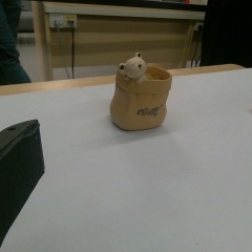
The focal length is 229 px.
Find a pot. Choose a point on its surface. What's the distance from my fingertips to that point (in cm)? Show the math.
Where the fingertips would meet: at (149, 130), depth ≈ 11.2 cm
Pot: at (141, 98), depth ≈ 30.1 cm
Ahead = object depth − fingertip depth = 30.1 − 11.2 = 18.9 cm
Right of the fingertips ≈ 0.6 cm
Down from the fingertips ≈ -3.9 cm
Straight-line distance = √(ahead² + right² + down²) = √(18.9² + 0.6² + (-3.9)²) = 19.3 cm
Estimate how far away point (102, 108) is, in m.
0.379
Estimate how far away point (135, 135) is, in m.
0.323
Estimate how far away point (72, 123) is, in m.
0.334
